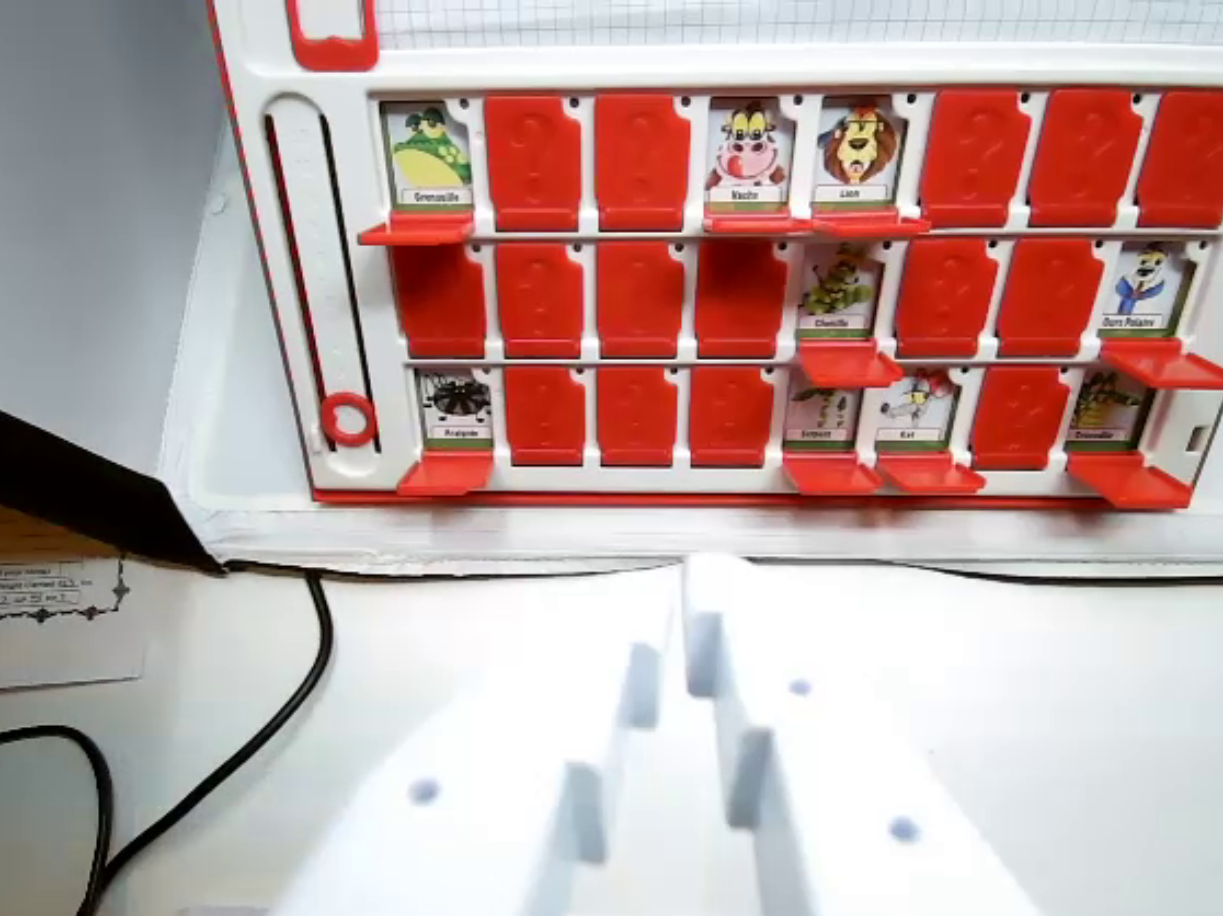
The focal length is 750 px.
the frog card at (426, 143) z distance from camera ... 23 cm
